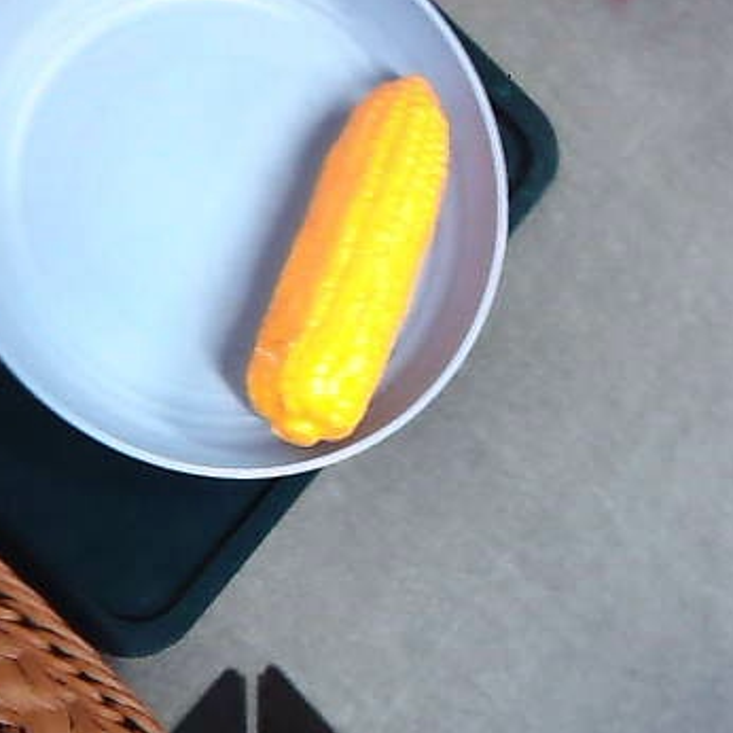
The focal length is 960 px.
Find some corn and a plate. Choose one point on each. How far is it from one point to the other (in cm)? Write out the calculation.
Corn: at (352, 270), depth ~ 32.3 cm
Plate: at (140, 111), depth ~ 35.4 cm
Offset in the image plane ~ 9.9 cm
Depth offset = 35.4 - 32.3 = 3.1 cm
Distance = sqrt(offset in the image plane**2 + depth offset**2) = sqrt(9.9**2 + 3.1**2) = 10.4 cm
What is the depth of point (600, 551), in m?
0.386
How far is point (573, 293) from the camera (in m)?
0.391
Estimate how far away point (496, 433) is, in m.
0.380
